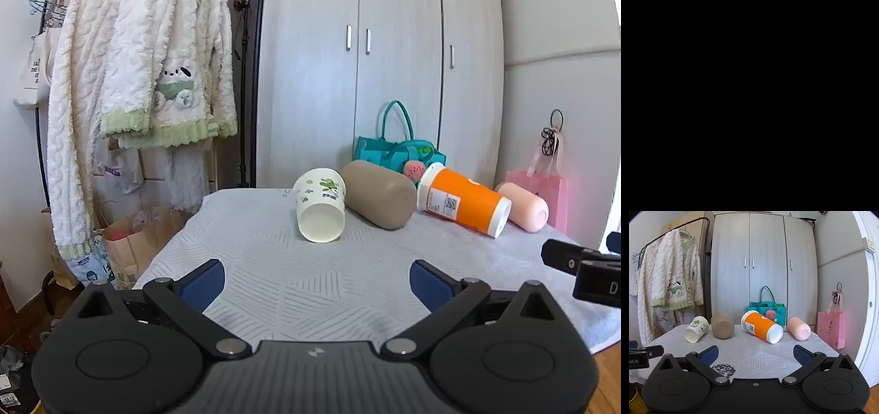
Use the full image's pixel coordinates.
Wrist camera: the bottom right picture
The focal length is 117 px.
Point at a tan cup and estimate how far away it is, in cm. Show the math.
Pixel: (722, 325)
Edge pixels: (711, 325), (734, 325)
Apparent size = 734 - 711 = 23 px
Actual size: about 7.6 cm
Depth = focal length * actual size / apparent size = 117 * 7.6 / 23 = 38.7 cm
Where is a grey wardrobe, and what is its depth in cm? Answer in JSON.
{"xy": [763, 265], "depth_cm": 96.0}
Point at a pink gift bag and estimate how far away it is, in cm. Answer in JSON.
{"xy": [831, 329], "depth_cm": 76.2}
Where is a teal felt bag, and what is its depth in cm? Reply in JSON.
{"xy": [781, 317], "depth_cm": 87.0}
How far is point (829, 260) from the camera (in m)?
0.80
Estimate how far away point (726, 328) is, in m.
0.36
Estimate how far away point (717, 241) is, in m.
0.85
